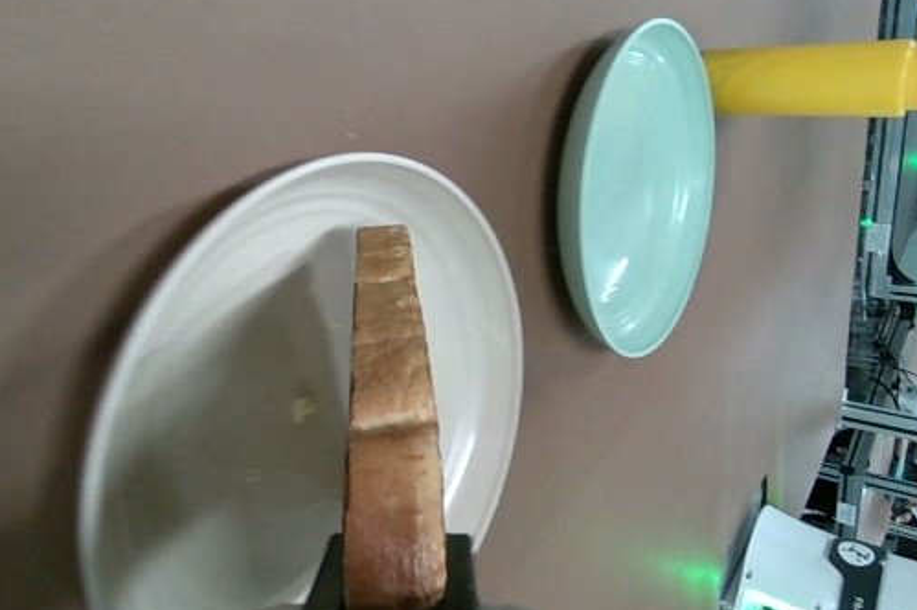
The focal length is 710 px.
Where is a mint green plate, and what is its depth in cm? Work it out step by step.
Pixel: (640, 149)
Edges: (617, 352), (654, 21)
Span in pixels = sqrt((654 - 617)^2 + (352 - 21)^2) = 333 px
Actual span ≈ 18.8 cm
Depth = focal length * actual span / span in pixels = 710 * 18.8 / 333 = 40.1 cm
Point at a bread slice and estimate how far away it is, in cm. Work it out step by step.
Pixel: (394, 517)
Edges: (346, 482), (441, 482)
Span in pixels = 441 - 346 = 95 px
Actual span ≈ 1.8 cm
Depth = focal length * actual span / span in pixels = 710 * 1.8 / 95 = 13.5 cm
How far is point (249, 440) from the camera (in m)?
0.227
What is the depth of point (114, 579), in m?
0.188
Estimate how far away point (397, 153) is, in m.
0.278
